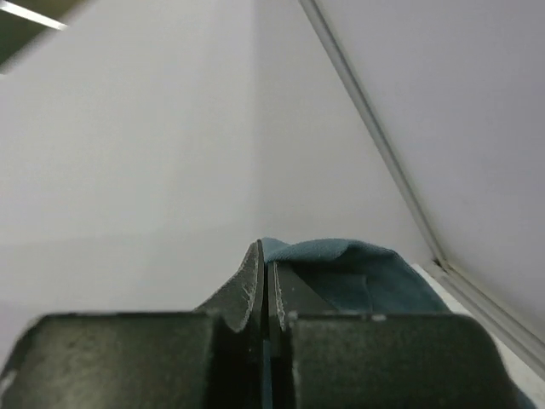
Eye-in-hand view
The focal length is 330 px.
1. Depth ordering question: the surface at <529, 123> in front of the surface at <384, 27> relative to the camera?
yes
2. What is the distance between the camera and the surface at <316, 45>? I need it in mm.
about 678 mm
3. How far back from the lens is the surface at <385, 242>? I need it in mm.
about 880 mm
